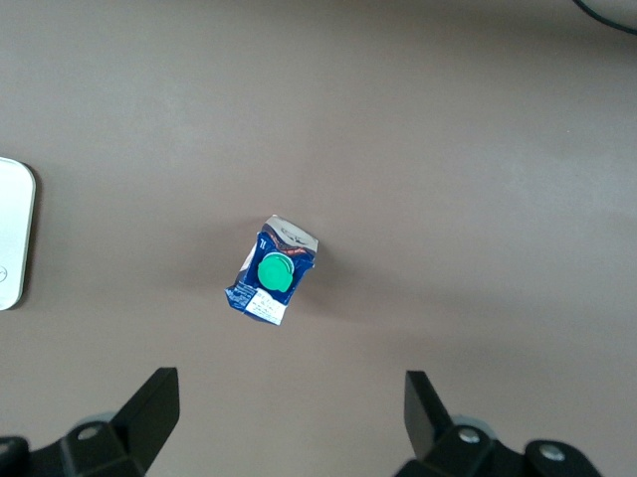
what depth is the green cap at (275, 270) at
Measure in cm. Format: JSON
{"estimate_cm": 35.4}
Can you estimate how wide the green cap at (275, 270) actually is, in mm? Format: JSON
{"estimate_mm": 32}
